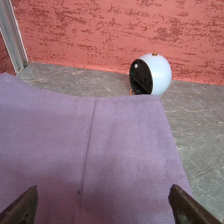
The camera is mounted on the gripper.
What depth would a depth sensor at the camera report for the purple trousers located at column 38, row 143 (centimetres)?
20.2 cm

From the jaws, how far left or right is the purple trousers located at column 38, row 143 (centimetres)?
9.7 cm left

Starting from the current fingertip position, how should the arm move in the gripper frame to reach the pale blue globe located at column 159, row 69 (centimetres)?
10.8 cm right, then 5.1 cm up, then 19.8 cm forward

